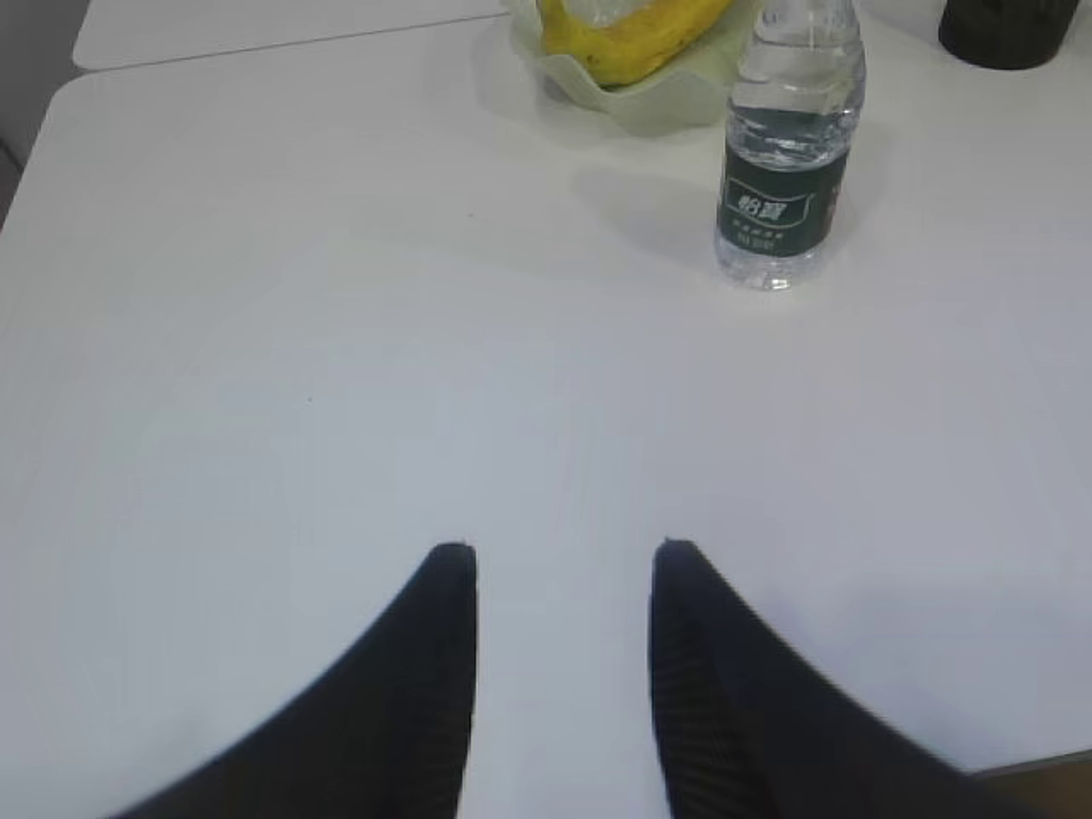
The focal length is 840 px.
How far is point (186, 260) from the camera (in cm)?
50.2
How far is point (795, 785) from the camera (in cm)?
6.5
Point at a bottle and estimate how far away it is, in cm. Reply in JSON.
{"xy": [797, 94], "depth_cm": 36.7}
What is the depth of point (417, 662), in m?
0.085
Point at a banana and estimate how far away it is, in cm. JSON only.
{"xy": [623, 52], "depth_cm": 55.4}
